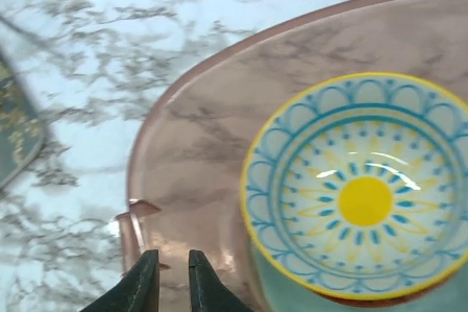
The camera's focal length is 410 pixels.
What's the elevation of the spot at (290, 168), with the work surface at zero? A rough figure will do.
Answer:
about 15 cm
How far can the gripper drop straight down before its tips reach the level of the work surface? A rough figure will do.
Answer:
about 26 cm
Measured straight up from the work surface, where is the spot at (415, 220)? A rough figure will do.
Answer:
about 15 cm
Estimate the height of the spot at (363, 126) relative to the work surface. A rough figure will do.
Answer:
about 16 cm
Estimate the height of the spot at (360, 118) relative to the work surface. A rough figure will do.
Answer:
about 16 cm
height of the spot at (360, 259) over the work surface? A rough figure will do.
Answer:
about 15 cm
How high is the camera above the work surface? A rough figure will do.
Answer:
about 39 cm
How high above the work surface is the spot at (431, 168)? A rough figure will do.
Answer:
about 16 cm
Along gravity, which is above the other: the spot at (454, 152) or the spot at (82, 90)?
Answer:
the spot at (454, 152)
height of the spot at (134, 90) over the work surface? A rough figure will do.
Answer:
about 0 cm
